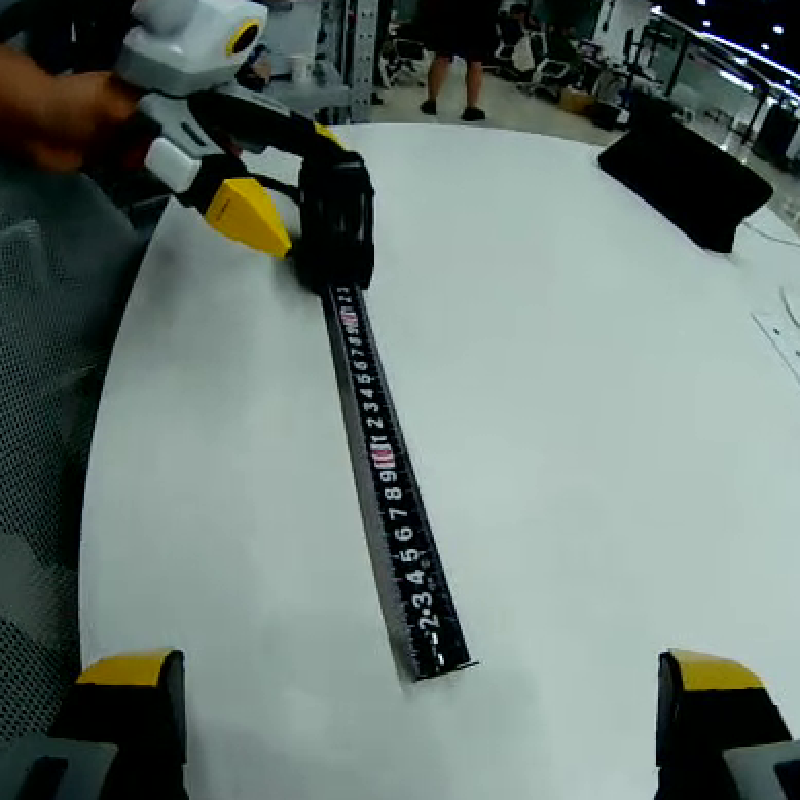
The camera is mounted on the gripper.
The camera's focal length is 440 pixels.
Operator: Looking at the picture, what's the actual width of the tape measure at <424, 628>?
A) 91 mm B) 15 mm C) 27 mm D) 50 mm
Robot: C
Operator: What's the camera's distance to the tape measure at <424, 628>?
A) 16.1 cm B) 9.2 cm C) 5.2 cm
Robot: A
